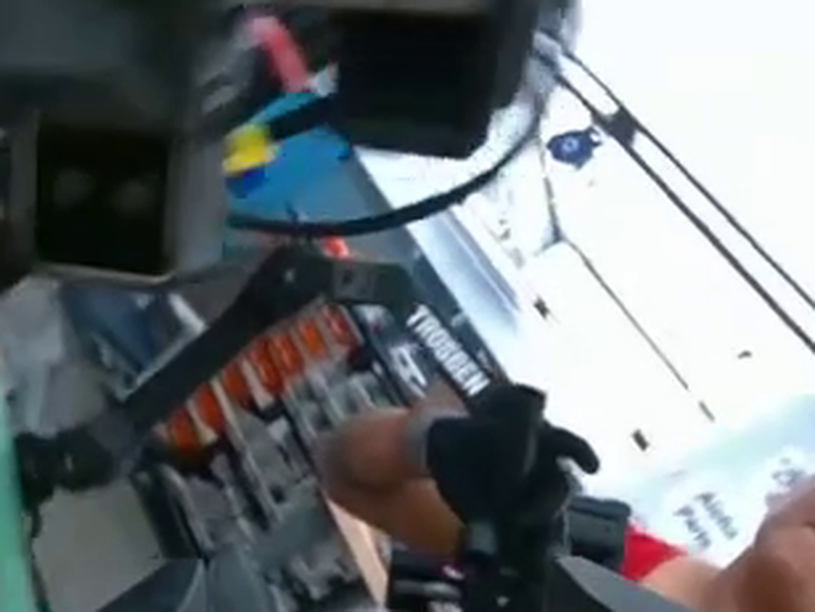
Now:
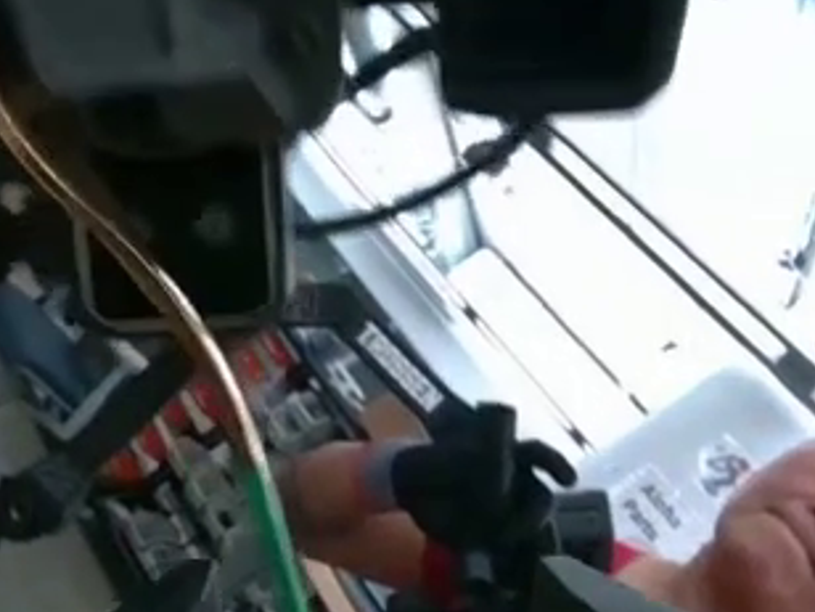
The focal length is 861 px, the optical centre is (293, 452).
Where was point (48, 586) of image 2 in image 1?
[101, 540]
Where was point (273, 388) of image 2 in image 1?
[335, 366]
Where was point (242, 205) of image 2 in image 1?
moved
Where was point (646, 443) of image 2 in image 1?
[710, 452]
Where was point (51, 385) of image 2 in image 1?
[118, 349]
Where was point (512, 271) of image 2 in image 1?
[588, 267]
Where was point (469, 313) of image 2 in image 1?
[540, 307]
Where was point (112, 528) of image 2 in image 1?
[167, 494]
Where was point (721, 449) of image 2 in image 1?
[785, 462]
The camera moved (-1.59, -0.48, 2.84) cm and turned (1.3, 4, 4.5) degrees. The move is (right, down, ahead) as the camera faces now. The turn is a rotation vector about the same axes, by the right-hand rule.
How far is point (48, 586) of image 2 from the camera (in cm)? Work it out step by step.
Same point in image 1: (101, 540)
Lens distortion: small
With the camera's turn undone = (101, 540) rotated by (-1.3, -4, -4.5) degrees = (45, 579)
Parallax in y = 579 − 586 = -7 px, too small to triangulate
Depth ≈ 301.3 cm
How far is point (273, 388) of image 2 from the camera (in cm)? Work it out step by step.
Same point in image 1: (335, 366)
Lens distortion: small
With the camera's turn undone = (335, 366) rotated by (-1.3, -4, -4.5) degrees = (269, 385)
Parallax in x = 269 − 273 = -4 px, too small to triangulate
Depth ≈ 357.8 cm
